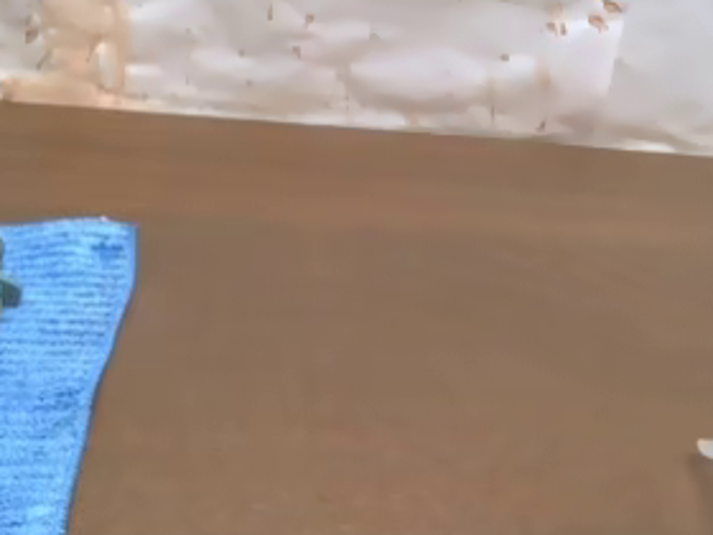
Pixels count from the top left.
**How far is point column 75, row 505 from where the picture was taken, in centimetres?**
approximately 30.2 cm

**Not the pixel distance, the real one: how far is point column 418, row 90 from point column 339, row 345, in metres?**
approximately 0.277 m

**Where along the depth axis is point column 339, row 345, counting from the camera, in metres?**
approximately 0.403 m

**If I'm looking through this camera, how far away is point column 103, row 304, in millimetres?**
approximately 395 mm

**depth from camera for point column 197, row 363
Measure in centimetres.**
approximately 37.7 cm

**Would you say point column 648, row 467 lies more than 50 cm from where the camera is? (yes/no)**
no

